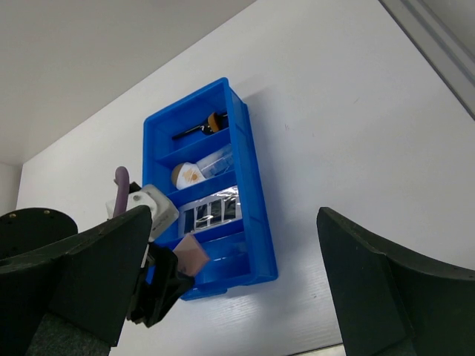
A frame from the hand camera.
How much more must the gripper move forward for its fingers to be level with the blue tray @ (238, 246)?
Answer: Around 13.7 centimetres.
